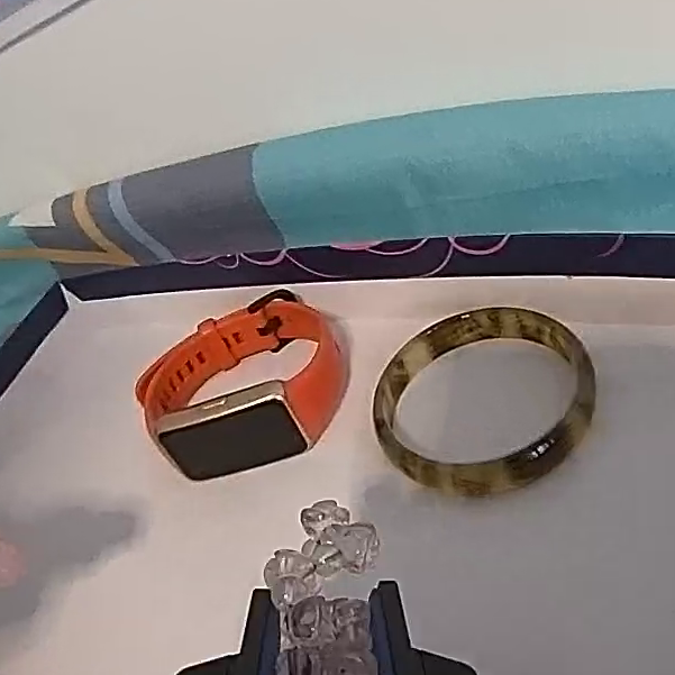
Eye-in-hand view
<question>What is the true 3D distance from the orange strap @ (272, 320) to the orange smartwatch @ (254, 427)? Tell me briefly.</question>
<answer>Around 5.0 cm.</answer>
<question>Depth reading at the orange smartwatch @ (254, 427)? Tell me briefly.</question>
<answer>19.6 cm, roughly.</answer>
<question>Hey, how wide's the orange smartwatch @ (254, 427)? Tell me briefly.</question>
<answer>That'd be about 6.3 cm.</answer>
